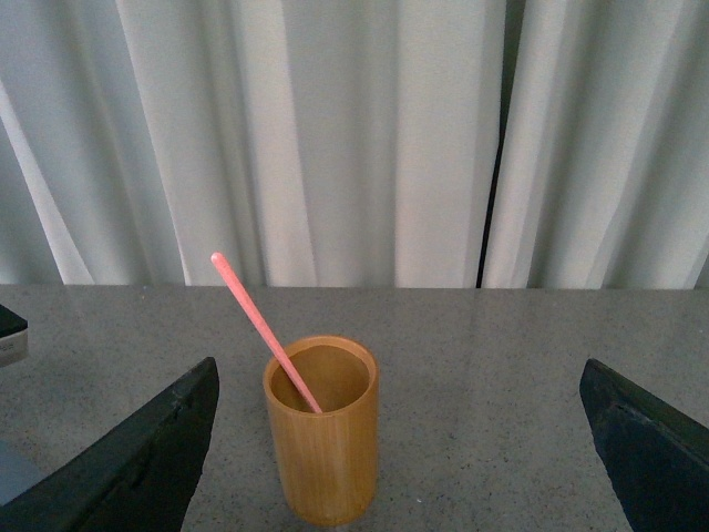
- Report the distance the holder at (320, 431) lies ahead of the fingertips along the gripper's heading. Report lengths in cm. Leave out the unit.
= 11.7
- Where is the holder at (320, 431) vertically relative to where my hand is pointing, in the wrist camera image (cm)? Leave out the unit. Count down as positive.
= 16.0
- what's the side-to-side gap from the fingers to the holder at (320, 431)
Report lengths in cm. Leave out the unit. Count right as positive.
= -3.0
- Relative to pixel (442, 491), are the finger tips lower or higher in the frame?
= higher
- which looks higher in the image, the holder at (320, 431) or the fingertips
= the fingertips
